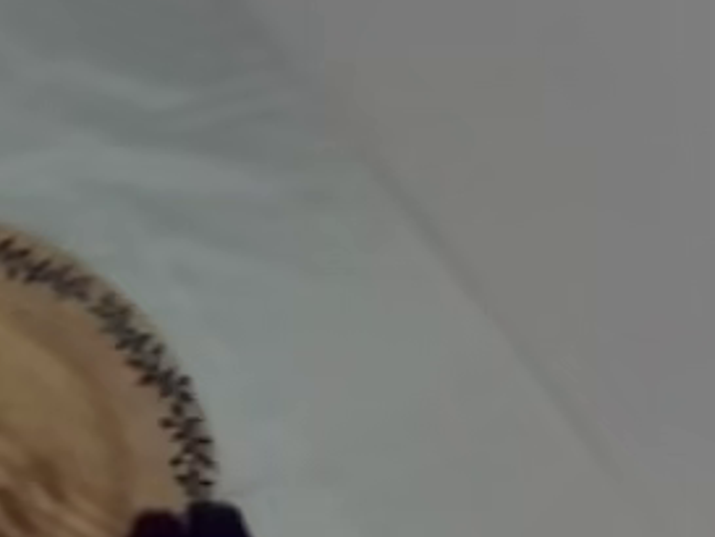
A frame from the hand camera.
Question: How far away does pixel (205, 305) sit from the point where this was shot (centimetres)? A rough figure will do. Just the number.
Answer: 57

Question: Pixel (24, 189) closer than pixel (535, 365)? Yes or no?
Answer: Yes.

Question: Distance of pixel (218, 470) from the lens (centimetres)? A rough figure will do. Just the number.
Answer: 51

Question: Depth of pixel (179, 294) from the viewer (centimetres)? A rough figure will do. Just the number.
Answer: 57

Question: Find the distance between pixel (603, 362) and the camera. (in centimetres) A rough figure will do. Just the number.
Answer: 63

